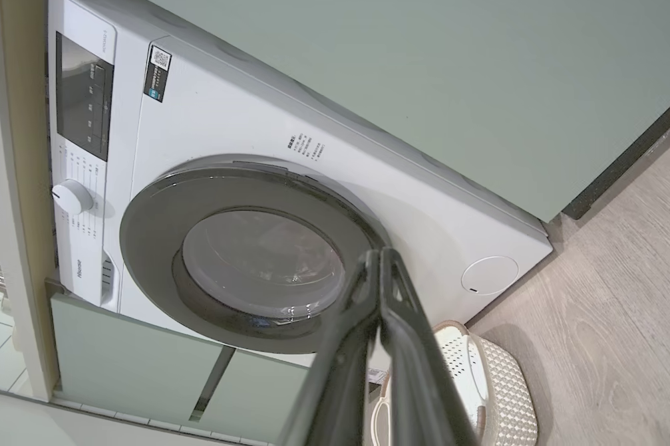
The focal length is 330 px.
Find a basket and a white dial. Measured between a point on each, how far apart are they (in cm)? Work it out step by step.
Basket: at (483, 367), depth: about 51.2 cm
White dial: at (72, 197), depth: about 50.9 cm
Offset in the image plane: about 71.5 cm
Depth offset = 51.2 - 50.9 = 0.3 cm
Distance = sqrt(offset in the image plane^2 + depth offset^2) = sqrt(71.5^2 + 0.3^2) = 71.5 cm
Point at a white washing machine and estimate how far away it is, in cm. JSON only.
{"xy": [232, 185], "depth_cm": 46.1}
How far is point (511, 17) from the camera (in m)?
0.380
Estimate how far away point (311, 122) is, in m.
0.439
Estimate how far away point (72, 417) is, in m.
0.891
